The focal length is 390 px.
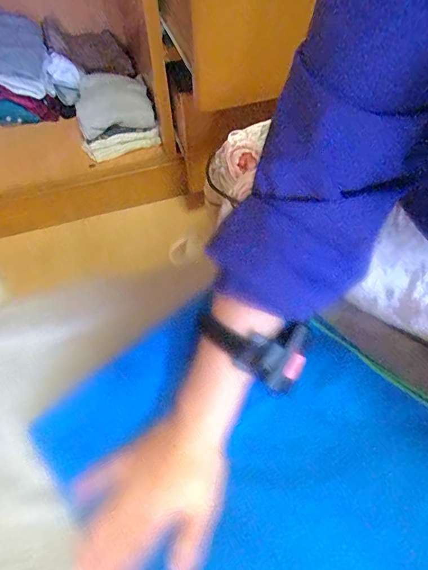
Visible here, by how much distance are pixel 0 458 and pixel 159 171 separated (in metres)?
0.849

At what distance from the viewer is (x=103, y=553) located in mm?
327

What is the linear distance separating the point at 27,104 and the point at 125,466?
1.019m

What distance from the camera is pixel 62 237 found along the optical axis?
108.2 centimetres

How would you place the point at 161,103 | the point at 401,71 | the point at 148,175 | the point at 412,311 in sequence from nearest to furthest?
the point at 401,71 < the point at 412,311 < the point at 161,103 < the point at 148,175

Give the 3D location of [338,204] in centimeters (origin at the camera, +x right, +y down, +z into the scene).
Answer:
(9.7, -6.3, 30.5)

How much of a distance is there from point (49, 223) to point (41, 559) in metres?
0.855

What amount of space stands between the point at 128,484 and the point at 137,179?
85.5 centimetres

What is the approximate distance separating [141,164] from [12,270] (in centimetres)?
47.4

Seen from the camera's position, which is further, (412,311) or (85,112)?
(85,112)

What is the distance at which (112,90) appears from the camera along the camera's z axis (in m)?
1.068

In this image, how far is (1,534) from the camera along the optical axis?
33.7 cm

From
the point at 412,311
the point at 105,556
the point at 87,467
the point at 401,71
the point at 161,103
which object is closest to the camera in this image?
the point at 401,71

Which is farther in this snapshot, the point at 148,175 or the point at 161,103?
the point at 148,175

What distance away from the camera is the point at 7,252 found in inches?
41.52

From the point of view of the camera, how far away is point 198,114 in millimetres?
766

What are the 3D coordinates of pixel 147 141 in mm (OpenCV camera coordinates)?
(-173, -376, 1025)

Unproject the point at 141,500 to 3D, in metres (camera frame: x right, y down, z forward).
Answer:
(-0.064, 0.191, 0.347)

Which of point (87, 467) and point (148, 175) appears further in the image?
point (148, 175)

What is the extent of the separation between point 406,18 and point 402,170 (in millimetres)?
96

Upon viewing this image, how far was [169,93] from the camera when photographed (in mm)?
922

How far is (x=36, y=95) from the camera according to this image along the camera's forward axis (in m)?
1.022

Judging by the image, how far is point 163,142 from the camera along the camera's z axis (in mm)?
1034
